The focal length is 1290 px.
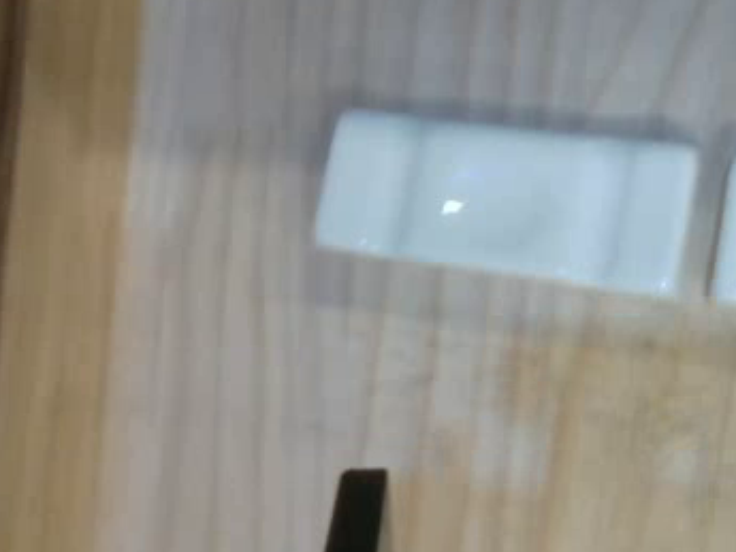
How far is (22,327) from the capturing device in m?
0.404

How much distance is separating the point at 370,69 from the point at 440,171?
47mm

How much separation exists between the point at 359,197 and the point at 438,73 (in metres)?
0.046

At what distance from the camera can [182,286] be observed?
0.410 meters

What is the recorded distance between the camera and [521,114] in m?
0.372

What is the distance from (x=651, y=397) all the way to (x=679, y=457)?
18 millimetres

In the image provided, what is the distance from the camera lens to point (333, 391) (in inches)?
15.45

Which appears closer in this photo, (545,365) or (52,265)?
(545,365)

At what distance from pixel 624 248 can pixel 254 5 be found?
0.465ft

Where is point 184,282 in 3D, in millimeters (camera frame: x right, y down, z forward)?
(-58, 2, 410)

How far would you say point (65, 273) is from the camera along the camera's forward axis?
0.423 meters

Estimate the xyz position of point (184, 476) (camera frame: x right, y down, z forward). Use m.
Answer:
(-0.057, 0.063, 0.410)

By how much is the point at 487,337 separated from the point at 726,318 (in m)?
0.068

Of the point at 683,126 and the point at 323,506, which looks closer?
the point at 683,126

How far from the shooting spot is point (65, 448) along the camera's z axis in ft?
1.390

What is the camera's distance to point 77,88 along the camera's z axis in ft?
1.379

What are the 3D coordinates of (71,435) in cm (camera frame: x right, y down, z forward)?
(-9.5, 5.2, 42.3)

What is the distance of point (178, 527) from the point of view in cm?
41.0

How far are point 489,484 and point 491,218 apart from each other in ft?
0.263

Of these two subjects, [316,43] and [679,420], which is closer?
[679,420]

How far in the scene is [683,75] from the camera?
1.169 ft
